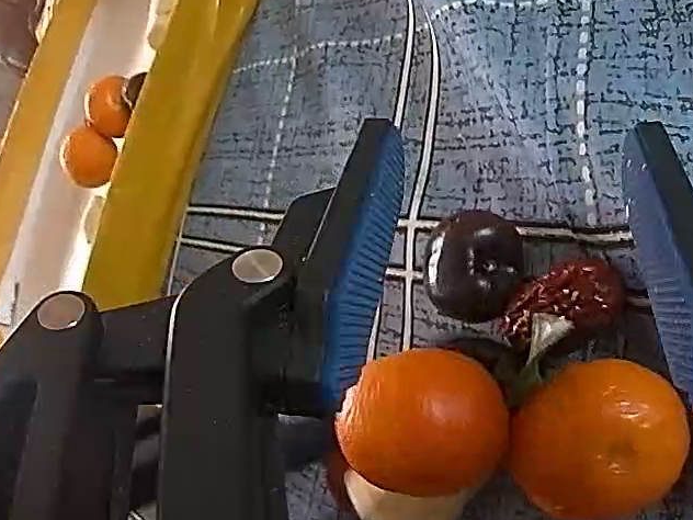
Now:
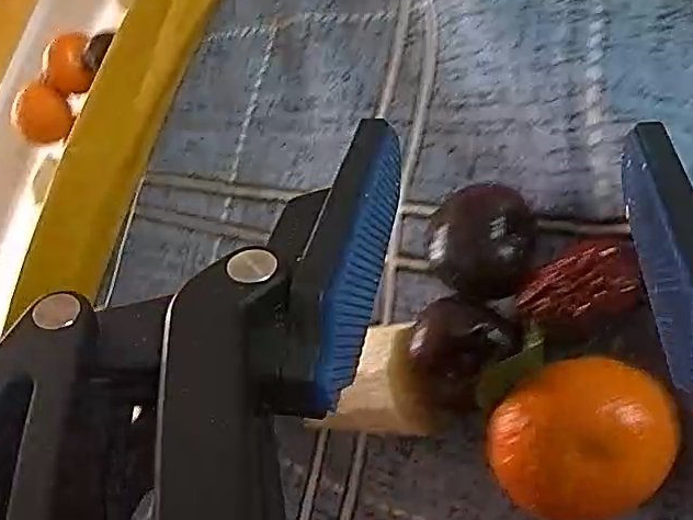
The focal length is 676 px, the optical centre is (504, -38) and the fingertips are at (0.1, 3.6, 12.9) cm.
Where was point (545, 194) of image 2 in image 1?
[543, 203]
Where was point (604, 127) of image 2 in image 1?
[591, 139]
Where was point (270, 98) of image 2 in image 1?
[294, 125]
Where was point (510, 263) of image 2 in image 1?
[488, 290]
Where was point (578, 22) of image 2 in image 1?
[566, 35]
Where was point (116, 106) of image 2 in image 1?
[154, 145]
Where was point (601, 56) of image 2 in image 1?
[587, 68]
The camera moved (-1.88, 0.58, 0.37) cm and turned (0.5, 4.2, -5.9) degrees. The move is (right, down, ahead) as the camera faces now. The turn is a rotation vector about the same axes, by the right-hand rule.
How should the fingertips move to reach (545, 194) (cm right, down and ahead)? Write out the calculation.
Match in image 1: (543, 203)
Lens distortion: small
Without the rotation = (543, 203) rotated by (-0.5, -4.2, 5.9) degrees = (468, 210)
Disparity in x = 468 - 545 = -77 px
Pixels from centre = 468 - 504 = -36 px
Depth = (focal length * move right - pixels from centre * move ahead) / disparity = (676 * (-1.88) - (-36) * 0.37) / (-77) = (-1270.88 - (-13.32)) / (-77) = -1257.56 / (-77) = 16.3 cm
Right of the camera ~ 1.0 cm
Down from the camera ~ 5.9 cm
From the fingertips = (right, down, depth) - fingertips = (1.0, 5.9, 16.3) - (0.1, 3.6, 12.9) = (0.9, 2.3, 3.4) cm
Between the fingers? no
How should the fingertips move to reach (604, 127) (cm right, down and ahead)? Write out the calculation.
Match in image 1: (591, 139)
Lens distortion: small
Without the rotation = (591, 139) rotated by (-0.5, -4.2, 5.9) degrees = (522, 150)
Disparity in x = 522 - 604 = -82 px
Pixels from centre = 522 - 504 = 18 px
Depth = (focal length * move right - pixels from centre * move ahead) / disparity = (676 * (-1.88) - 18 * 0.37) / (-82) = (-1270.88 - 6.66) / (-82) = -1277.54 / (-82) = 15.6 cm
Right of the camera = (x - centre x) * depth / focal length = (604 - 504) * 15.6 / 676 = 2.3 cm
Down from the camera = (y - centre y) * depth / focal length = (127 - (-38)) * 15.6 / 676 = 3.8 cm
From the fingertips = (right, down, depth) - fingertips = (2.3, 3.8, 15.6) - (0.1, 3.6, 12.9) = (2.2, 0.2, 2.7) cm
Between the fingers? no
